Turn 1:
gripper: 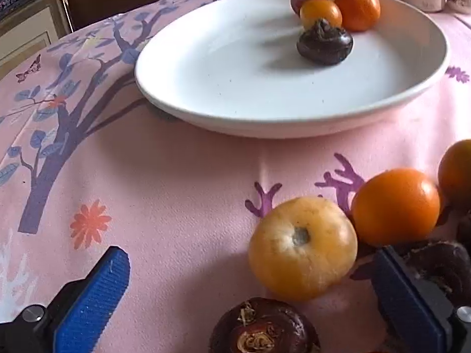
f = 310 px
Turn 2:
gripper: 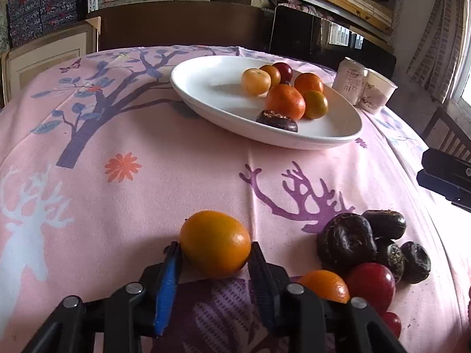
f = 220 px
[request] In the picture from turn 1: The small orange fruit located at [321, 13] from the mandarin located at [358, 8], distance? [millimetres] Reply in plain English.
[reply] It comes to 41 millimeters.
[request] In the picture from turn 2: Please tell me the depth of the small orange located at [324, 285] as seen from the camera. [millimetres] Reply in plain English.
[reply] 93 millimeters from the camera.
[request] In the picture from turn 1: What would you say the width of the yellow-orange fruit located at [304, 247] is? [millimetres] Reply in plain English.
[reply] The yellow-orange fruit located at [304, 247]: about 42 millimeters.
